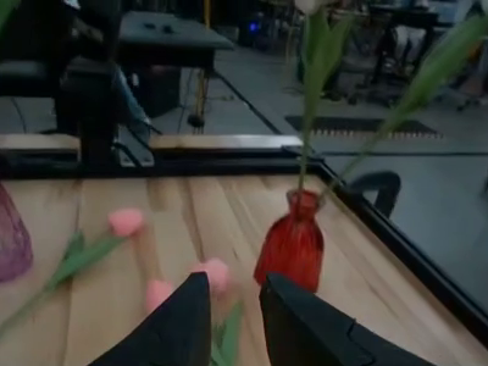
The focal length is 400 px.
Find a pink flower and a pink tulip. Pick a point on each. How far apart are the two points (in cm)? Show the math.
Pink flower: pixel (126, 218), depth ≈ 47.4 cm
Pink tulip: pixel (215, 267), depth ≈ 41.1 cm
Offset in the image plane ≈ 11.6 cm
Depth offset = 47.4 - 41.1 = 6.3 cm
Distance = √(offset in the image plane² + depth offset²) = √(11.6² + 6.3²) = 13.2 cm
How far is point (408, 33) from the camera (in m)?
4.11
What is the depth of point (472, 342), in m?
0.38
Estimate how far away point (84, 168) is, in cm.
59.3
